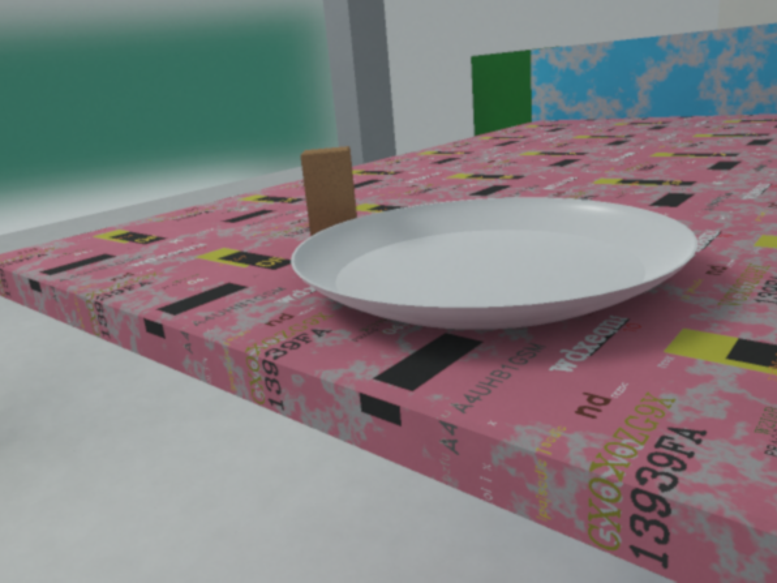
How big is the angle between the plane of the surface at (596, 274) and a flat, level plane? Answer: 0°
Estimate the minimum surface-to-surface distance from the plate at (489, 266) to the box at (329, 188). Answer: 0.008 m
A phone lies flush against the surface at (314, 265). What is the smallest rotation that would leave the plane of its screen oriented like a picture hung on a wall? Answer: 53°
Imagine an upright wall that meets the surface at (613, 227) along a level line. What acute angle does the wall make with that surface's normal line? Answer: 35°
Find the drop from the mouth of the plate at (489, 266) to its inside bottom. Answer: 0.017 m
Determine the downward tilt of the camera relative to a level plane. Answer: 19°
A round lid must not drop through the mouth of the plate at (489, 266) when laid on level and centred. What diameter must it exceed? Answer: 0.207 m
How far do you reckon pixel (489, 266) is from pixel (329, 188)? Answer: 0.131 m
